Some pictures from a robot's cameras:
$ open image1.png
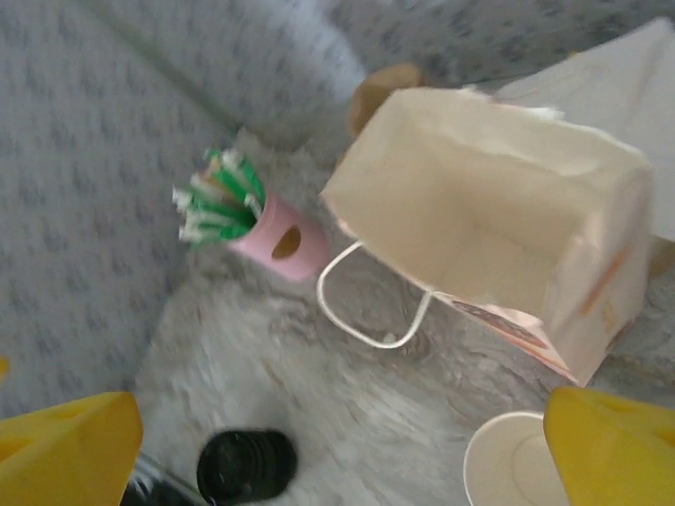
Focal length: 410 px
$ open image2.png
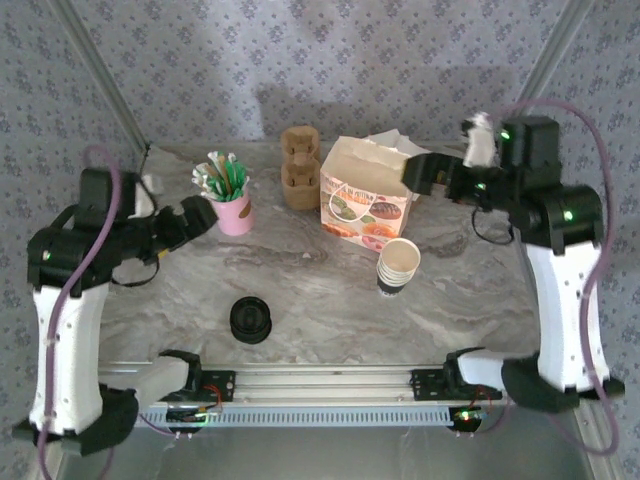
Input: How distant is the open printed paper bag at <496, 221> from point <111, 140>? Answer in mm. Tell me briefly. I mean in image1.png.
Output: About 726 millimeters apart.
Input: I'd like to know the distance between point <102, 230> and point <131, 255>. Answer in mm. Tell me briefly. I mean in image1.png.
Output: Looks like 77 millimeters.
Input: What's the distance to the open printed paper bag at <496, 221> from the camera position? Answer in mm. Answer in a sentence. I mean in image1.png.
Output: The depth is 495 millimeters.
